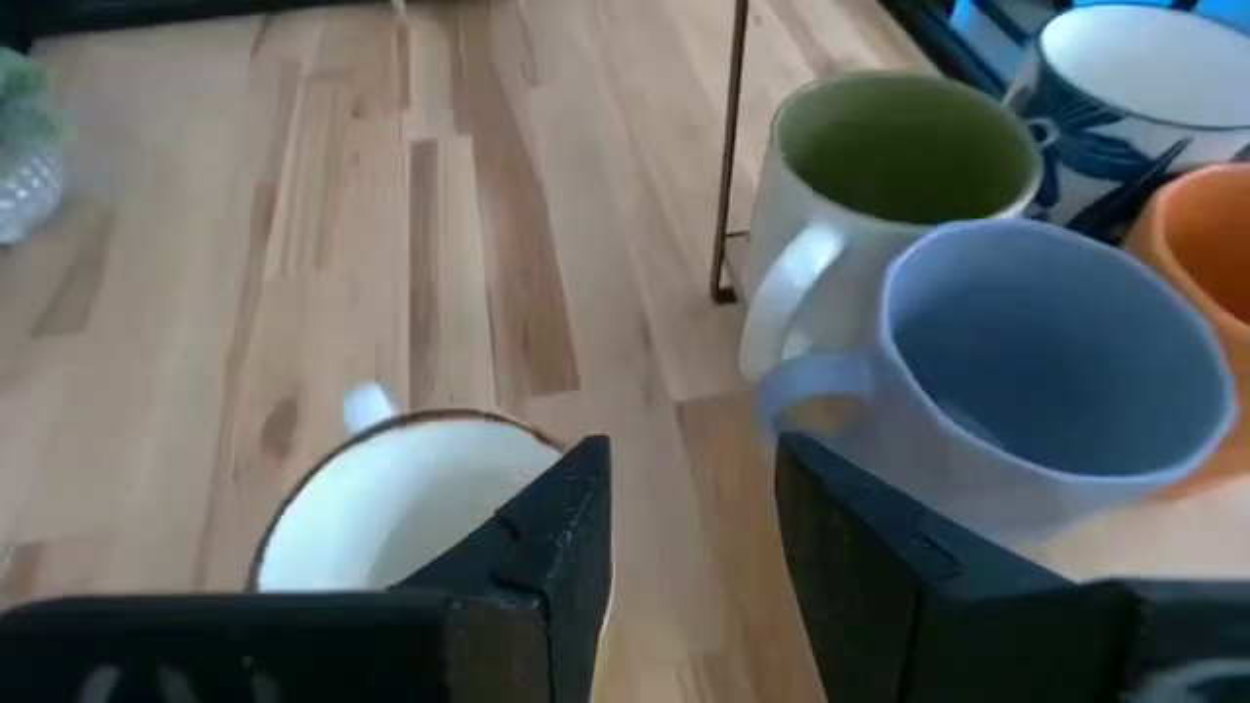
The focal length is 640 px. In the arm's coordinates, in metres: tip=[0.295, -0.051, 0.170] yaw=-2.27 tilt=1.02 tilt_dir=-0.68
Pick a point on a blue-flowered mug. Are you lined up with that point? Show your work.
Blue-flowered mug: at (1129, 88)
Spot straight below the gripper: (673, 677)
Offset right in the picture ≈ 0.164 m
Offset up in the picture ≈ 0.162 m
Picture right, in the arm's axes = (cos(yaw), sin(yaw)) = (cos(-2.27), sin(-2.27)) = (-0.644, -0.765)
Picture up, in the arm's axes = (-sin(yaw), cos(yaw)) = (0.765, -0.644)
Move = offset right × picture right + offset up × picture up = 0.164 × (-0.644, -0.765) + 0.162 × (0.765, -0.644) = (0.018, -0.230) m
Target = tip + move = (0.295, -0.051) + (0.018, -0.230) = (0.313, -0.281) m
Distance to move = √(0.018² + (-0.230)²) = 0.231 m
Lined up (within 0.02 m)? 0.231 ≥ 0.02, so no
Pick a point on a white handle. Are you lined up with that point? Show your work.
White handle: at (813, 250)
Spot straight below the gripper: (673, 677)
Offset right in the picture ≈ 0.046 m
Offset up in the picture ≈ 0.103 m
Picture right, in the arm's axes = (cos(yaw), sin(yaw)) = (cos(-2.27), sin(-2.27)) = (-0.644, -0.765)
Picture up, in the arm's axes = (-sin(yaw), cos(yaw)) = (0.765, -0.644)
Move = offset right × picture right + offset up × picture up = 0.046 × (-0.644, -0.765) + 0.103 × (0.765, -0.644) = (0.049, -0.102) m
Target = tip + move = (0.295, -0.051) + (0.049, -0.102) = (0.344, -0.153) m
Distance to move = √(0.049² + (-0.102)²) = 0.113 m
Lined up (within 0.02 m)? 0.113 ≥ 0.02, so no
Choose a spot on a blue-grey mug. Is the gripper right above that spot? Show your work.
Blue-grey mug: at (1040, 377)
Spot straight below the gripper: (673, 677)
Offset right in the picture ≈ 0.123 m
Offset up in the picture ≈ 0.072 m
Picture right, in the arm's axes = (cos(yaw), sin(yaw)) = (cos(-2.27), sin(-2.27)) = (-0.644, -0.765)
Picture up, in the arm's axes = (-sin(yaw), cos(yaw)) = (0.765, -0.644)
Move = offset right × picture right + offset up × picture up = 0.123 × (-0.644, -0.765) + 0.072 × (0.765, -0.644) = (-0.024, -0.140) m
Target = tip + move = (0.295, -0.051) + (-0.024, -0.140) = (0.271, -0.191) m
Distance to move = √((-0.024)² + (-0.140)²) = 0.142 m
Lined up (within 0.02 m)? 0.142 ≥ 0.02, so no
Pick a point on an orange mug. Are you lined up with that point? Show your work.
Orange mug: at (1192, 231)
Spot straight below the gripper: (673, 677)
Offset right in the picture ≈ 0.180 m
Offset up in the picture ≈ 0.116 m
Picture right, in the arm's axes = (cos(yaw), sin(yaw)) = (cos(-2.27), sin(-2.27)) = (-0.644, -0.765)
Picture up, in the arm's axes = (-sin(yaw), cos(yaw)) = (0.765, -0.644)
Move = offset right × picture right + offset up × picture up = 0.180 × (-0.644, -0.765) + 0.116 × (0.765, -0.644) = (-0.027, -0.212) m
Target = tip + move = (0.295, -0.051) + (-0.027, -0.212) = (0.268, -0.263) m
Distance to move = √((-0.027)² + (-0.212)²) = 0.214 m
Lined up (within 0.02 m)? 0.214 ≥ 0.02, so no
